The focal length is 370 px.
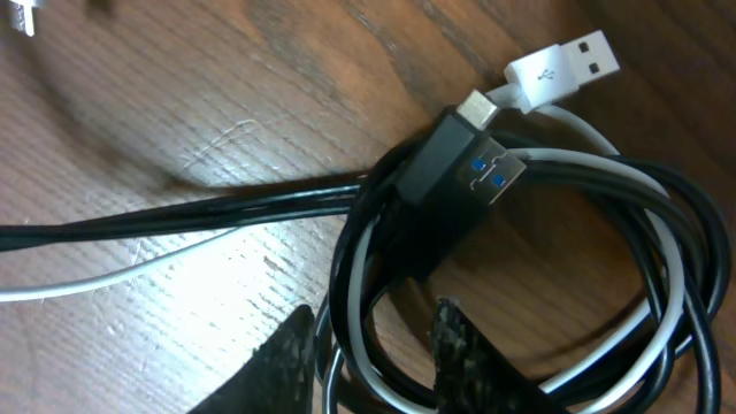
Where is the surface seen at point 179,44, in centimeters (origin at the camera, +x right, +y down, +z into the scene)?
(-5.3, -4.6, 10.5)

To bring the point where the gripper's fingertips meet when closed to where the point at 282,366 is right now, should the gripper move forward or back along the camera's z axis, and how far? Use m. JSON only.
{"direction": "back", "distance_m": 0.029}

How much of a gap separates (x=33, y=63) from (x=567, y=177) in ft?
0.499

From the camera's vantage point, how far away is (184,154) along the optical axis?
0.368 ft

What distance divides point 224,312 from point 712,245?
0.146 meters

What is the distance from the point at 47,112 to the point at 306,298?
0.317 ft

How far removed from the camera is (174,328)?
4.93 inches

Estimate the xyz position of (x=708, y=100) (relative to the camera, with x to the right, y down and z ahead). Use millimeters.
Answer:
(95, -29, 102)

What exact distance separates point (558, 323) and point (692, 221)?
4.8 centimetres

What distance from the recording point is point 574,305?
11.7 centimetres

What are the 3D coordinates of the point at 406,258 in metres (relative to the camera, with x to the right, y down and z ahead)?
(0.011, 0.014, 0.096)

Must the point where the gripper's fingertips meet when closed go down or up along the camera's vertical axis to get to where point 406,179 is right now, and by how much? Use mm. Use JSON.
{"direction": "up", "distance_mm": 41}

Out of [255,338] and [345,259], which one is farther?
[255,338]

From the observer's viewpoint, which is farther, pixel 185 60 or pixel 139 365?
pixel 139 365

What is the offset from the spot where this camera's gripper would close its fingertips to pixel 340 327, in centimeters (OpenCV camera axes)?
(-0.6, -0.2, 0.5)

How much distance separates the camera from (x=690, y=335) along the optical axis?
106mm

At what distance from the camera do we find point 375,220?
0.307 ft

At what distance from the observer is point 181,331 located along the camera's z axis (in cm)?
12.5

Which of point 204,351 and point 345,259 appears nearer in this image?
point 345,259

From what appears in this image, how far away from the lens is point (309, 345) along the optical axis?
0.091 metres

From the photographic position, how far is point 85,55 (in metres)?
0.107

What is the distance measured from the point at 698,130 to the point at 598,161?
3.9cm

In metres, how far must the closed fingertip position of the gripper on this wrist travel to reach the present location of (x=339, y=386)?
0.037

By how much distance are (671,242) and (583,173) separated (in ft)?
0.111

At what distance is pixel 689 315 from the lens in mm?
103
